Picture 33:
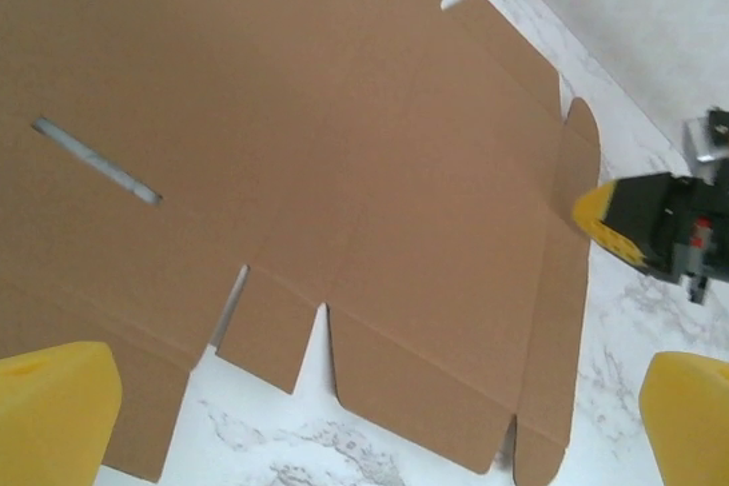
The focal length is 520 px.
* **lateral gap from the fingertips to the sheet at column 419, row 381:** right: 2.2 centimetres
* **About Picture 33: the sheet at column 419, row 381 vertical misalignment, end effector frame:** down: 17.1 centimetres
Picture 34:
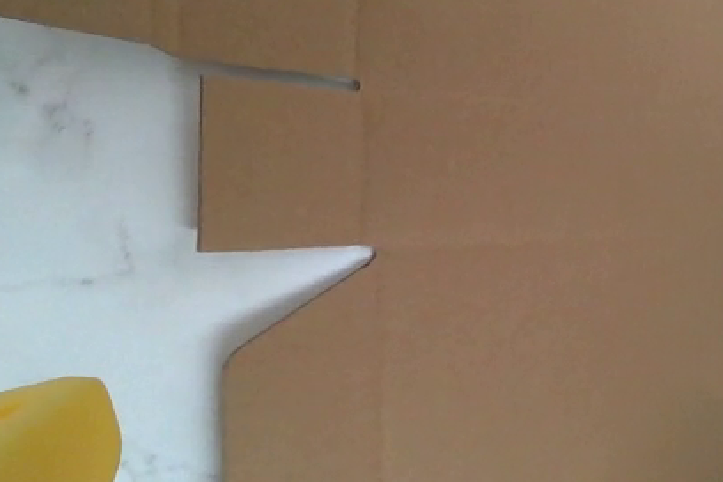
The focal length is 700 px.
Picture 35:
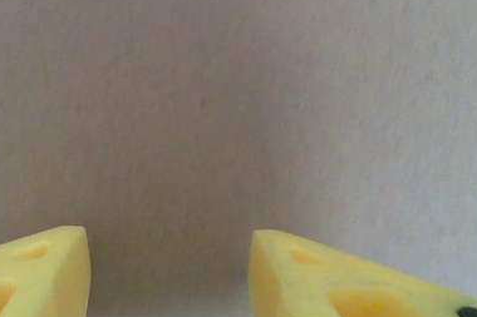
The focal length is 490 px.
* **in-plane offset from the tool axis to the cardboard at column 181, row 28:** right: 0.1 centimetres, then up: 3.9 centimetres
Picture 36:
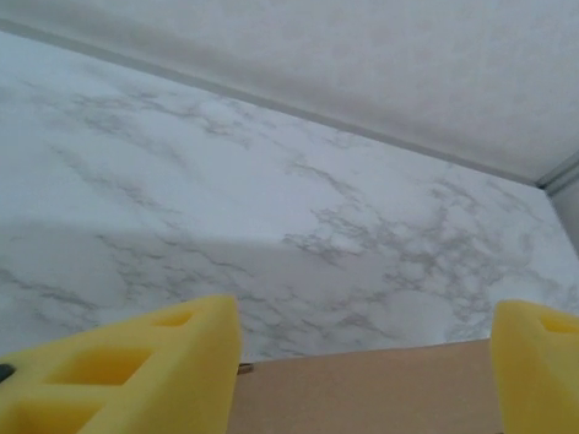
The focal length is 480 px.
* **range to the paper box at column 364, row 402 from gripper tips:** 13.3 centimetres
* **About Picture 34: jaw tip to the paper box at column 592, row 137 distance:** 17.7 centimetres
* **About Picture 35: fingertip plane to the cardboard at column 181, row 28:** 1.9 centimetres
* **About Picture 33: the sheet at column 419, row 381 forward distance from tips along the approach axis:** 15.5 centimetres
